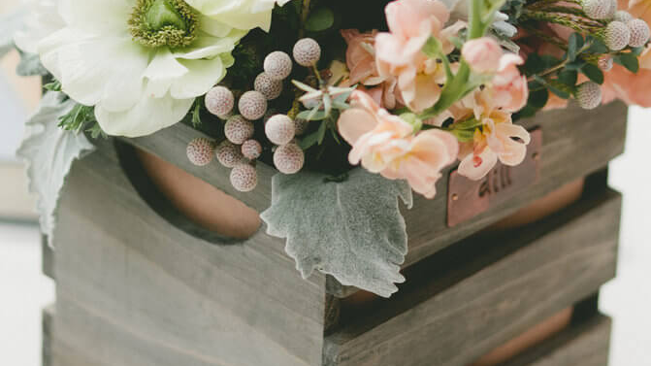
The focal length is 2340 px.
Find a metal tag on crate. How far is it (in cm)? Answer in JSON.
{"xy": [492, 185], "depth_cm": 109.4}
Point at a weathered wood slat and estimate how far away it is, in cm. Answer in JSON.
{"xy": [467, 312], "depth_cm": 110.8}
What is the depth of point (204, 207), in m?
1.101
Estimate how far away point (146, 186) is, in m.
1.113
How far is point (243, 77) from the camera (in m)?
1.028
